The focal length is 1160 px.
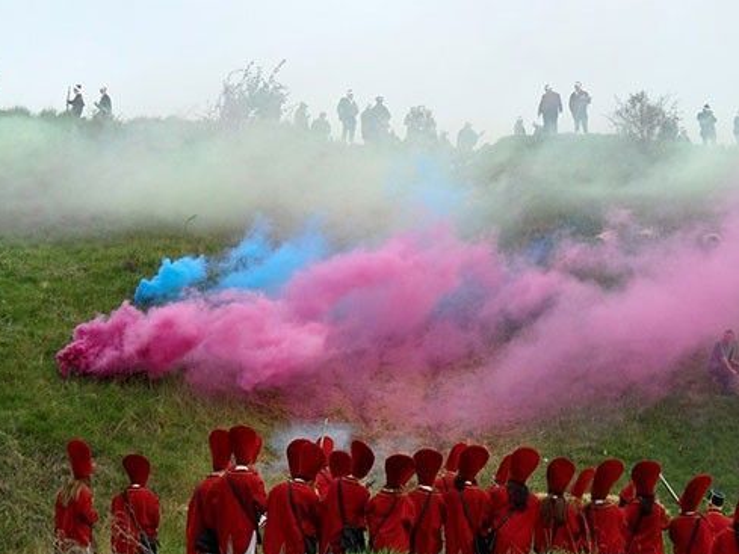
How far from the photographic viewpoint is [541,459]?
76.6 ft

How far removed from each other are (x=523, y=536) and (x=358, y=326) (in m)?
12.7

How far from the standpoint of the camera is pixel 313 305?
2765 cm

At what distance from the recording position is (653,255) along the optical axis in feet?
106

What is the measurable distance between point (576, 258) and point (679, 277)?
2892 mm

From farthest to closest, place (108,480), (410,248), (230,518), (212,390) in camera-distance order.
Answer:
1. (410,248)
2. (212,390)
3. (108,480)
4. (230,518)

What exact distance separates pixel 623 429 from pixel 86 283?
1320 cm

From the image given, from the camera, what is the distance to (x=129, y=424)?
22647mm

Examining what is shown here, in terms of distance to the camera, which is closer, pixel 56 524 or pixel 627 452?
pixel 56 524

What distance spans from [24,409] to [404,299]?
32.0 ft

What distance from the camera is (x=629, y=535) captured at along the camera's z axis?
16093 millimetres

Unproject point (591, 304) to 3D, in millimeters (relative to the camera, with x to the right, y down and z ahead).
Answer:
(5643, 691, 29329)

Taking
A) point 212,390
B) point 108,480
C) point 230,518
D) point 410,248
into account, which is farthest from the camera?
point 410,248

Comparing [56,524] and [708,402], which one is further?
[708,402]

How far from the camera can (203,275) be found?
28.6m

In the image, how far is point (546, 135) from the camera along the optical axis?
157 ft

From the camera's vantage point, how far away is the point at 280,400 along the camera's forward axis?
25.2 metres

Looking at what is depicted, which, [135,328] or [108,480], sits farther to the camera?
[135,328]

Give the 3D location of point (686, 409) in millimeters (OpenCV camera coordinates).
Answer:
(7043, 2955, 25494)

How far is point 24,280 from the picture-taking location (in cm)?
2846

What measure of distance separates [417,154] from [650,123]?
427 inches

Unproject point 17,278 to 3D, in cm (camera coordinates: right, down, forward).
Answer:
(-843, 4, 2846)

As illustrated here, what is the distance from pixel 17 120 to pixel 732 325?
1092 inches
